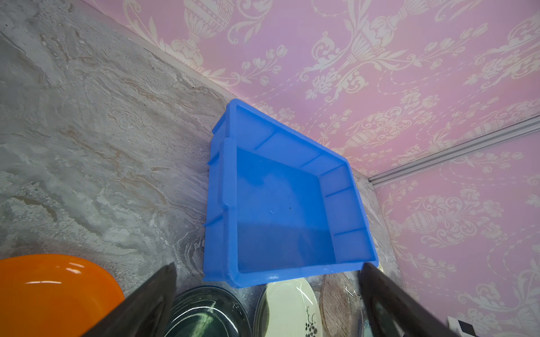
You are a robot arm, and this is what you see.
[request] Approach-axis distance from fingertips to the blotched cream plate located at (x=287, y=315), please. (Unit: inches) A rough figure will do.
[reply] 5 in
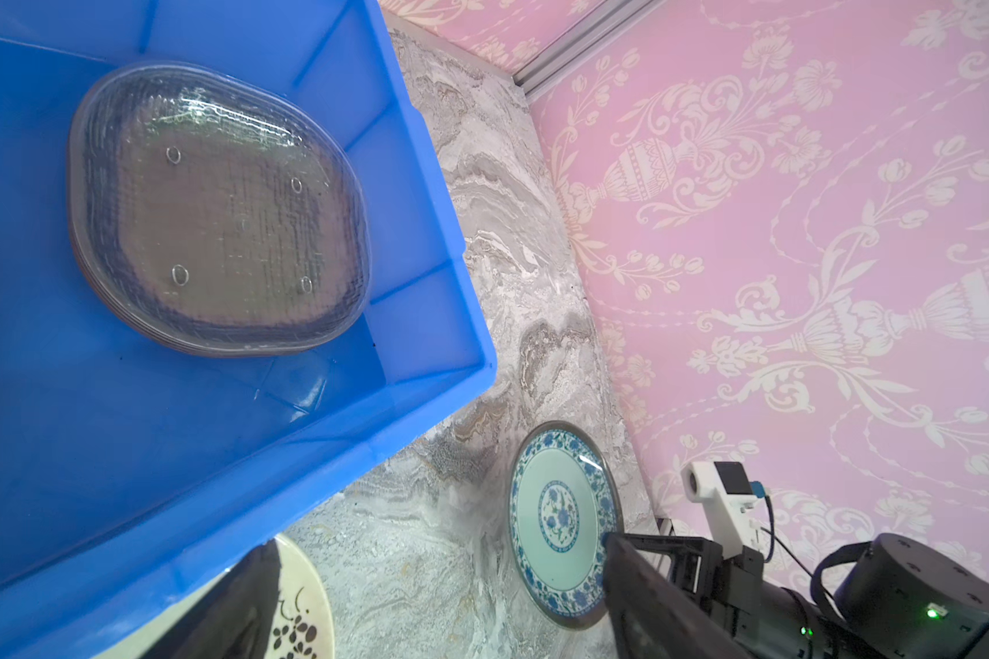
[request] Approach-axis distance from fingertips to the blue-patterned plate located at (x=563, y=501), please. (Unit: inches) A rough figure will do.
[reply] 8 in
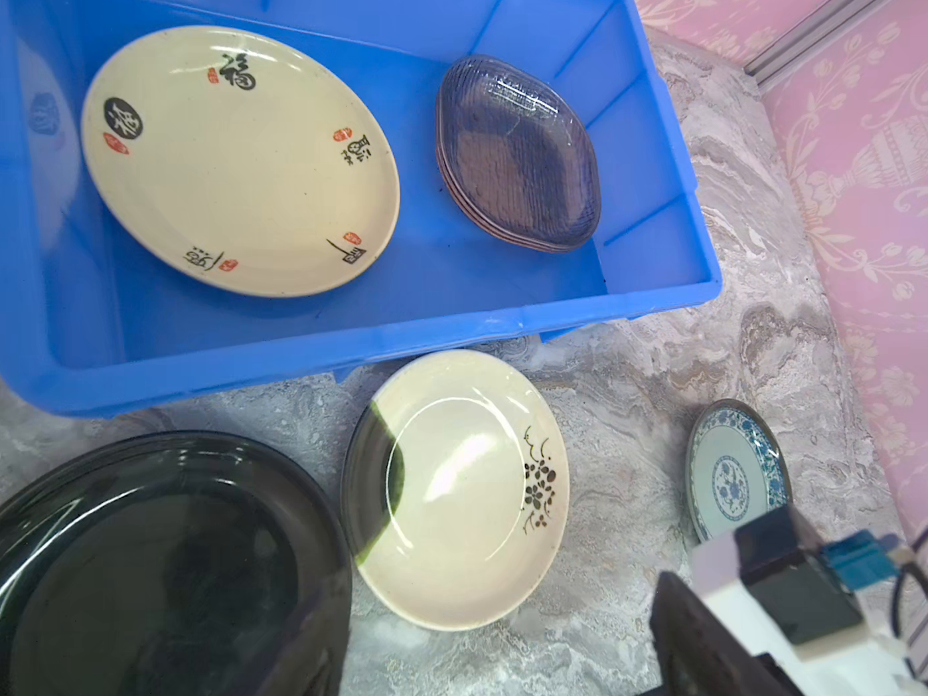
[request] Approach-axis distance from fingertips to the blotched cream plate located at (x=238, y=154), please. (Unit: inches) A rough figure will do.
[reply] 8 in
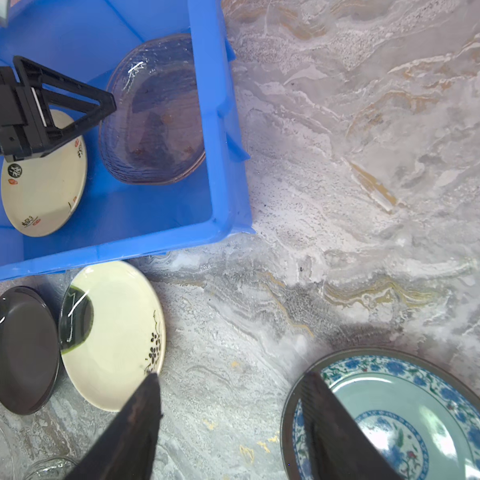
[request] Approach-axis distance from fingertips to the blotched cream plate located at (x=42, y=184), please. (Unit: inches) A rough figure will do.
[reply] 11 in
